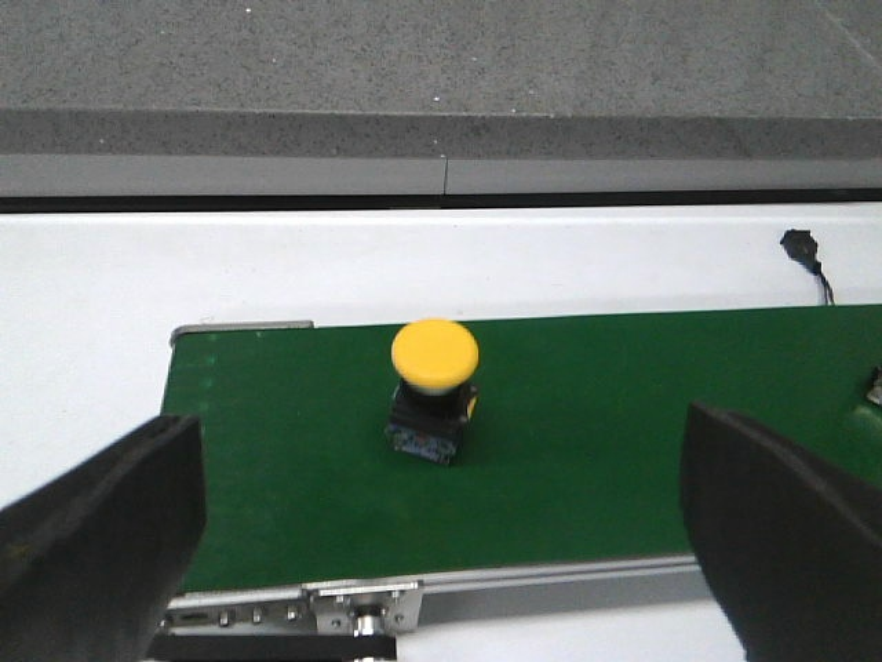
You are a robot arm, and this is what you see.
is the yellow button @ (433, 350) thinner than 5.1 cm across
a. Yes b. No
a
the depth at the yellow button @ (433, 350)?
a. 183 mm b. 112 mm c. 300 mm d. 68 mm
c
